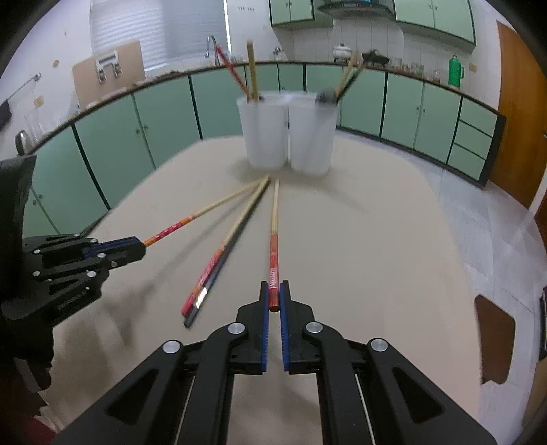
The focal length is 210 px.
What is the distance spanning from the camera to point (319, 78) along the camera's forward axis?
1794 mm

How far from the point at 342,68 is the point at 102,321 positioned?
7.873 ft

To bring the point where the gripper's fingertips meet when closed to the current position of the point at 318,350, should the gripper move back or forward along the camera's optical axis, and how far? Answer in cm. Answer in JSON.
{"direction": "back", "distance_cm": 5.9}

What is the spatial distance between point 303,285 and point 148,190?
1.103 feet

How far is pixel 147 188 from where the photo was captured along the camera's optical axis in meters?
0.352

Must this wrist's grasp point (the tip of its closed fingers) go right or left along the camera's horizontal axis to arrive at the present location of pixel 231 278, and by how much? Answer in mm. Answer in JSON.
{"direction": "left", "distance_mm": 42}

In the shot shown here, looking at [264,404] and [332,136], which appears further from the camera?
[332,136]

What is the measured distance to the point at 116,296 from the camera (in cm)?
18.2

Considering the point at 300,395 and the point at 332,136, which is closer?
the point at 300,395

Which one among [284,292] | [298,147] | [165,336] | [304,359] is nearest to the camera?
[304,359]

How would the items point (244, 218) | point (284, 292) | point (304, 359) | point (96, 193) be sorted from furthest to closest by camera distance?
point (96, 193)
point (244, 218)
point (284, 292)
point (304, 359)

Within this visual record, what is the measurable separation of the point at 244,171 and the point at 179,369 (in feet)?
1.091

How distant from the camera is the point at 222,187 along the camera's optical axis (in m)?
0.318

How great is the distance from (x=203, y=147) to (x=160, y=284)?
38.1 centimetres

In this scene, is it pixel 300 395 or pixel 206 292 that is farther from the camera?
pixel 206 292

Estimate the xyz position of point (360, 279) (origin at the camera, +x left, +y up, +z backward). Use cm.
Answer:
(-8.3, -4.4, -18.6)

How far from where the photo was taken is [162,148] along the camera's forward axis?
4.161ft

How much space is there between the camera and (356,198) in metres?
0.277

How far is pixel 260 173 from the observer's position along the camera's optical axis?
1.118 feet

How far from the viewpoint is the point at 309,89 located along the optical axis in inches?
77.69

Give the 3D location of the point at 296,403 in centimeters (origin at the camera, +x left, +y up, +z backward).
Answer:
(-1.6, -12.2, -11.4)

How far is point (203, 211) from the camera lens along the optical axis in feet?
0.850

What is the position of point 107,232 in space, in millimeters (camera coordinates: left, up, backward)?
(274, 1, -266)

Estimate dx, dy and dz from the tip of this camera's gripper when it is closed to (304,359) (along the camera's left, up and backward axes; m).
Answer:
(-0.010, -0.009, 0.063)

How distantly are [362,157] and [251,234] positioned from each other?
28.1 centimetres

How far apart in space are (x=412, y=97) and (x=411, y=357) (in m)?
2.069

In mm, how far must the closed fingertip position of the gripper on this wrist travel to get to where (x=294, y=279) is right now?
66
